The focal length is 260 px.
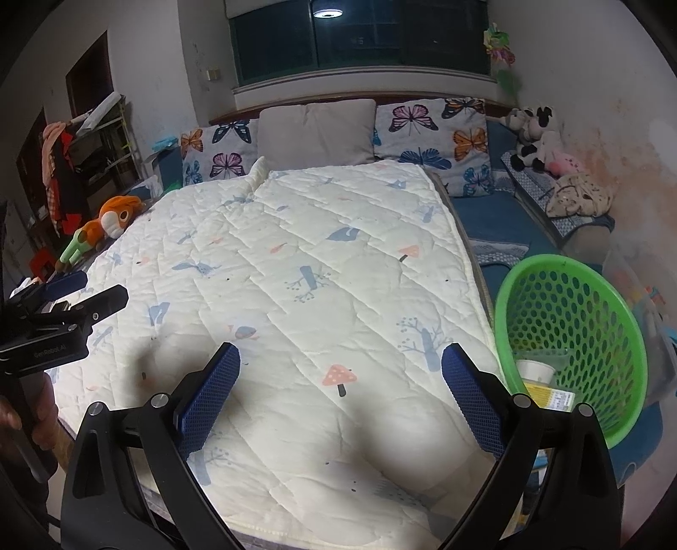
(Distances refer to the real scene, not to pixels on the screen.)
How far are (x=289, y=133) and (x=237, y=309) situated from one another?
108.8 centimetres

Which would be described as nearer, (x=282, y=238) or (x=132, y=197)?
(x=282, y=238)

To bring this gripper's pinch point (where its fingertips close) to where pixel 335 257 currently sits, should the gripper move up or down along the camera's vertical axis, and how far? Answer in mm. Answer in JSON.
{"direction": "up", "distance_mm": 56}

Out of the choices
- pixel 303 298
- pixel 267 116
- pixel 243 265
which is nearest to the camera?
pixel 303 298

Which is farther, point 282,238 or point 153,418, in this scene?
point 282,238

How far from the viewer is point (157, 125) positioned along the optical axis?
51.43 inches

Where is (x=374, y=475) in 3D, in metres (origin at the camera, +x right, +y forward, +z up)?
(0.024, 0.146, -0.148)

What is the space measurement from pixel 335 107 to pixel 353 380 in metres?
1.189

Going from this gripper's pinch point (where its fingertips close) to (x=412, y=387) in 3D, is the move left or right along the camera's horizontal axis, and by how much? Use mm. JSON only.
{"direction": "right", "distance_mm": 59}

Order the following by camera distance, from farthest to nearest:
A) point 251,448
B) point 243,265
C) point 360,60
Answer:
point 360,60, point 243,265, point 251,448

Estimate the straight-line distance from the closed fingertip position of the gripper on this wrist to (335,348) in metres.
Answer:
0.112

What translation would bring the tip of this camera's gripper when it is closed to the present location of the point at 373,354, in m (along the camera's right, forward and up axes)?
(0.029, 0.098, -0.037)

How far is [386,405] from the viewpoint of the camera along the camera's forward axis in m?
0.189

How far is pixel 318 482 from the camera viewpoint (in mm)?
145

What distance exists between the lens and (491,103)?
1.008 metres

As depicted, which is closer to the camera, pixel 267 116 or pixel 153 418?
pixel 153 418

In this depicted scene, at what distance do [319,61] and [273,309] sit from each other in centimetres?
213.1

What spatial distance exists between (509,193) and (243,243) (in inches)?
50.75

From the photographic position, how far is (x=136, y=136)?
4.437ft

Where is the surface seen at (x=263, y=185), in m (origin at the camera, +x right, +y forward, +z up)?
(-0.178, 0.560, 0.202)

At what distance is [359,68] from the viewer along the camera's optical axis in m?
1.477

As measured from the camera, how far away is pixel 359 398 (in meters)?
0.196

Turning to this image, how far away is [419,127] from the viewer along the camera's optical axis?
99.5 cm

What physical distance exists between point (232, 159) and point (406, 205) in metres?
1.110

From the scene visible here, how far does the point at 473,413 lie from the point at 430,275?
230mm

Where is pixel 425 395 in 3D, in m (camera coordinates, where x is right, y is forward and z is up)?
(0.070, 0.191, -0.102)

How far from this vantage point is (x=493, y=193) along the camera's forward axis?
3.587ft
